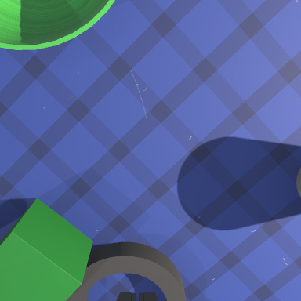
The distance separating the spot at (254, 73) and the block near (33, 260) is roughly 22.3 cm.
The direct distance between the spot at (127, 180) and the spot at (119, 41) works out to 11.7 cm.
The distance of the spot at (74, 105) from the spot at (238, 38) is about 14.2 cm.
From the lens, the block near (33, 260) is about 25.5 cm away.
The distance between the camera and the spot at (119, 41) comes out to 28.1 cm.
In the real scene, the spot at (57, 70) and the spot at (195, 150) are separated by 13.2 cm, point to point.
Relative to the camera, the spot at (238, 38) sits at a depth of 28.3 cm.
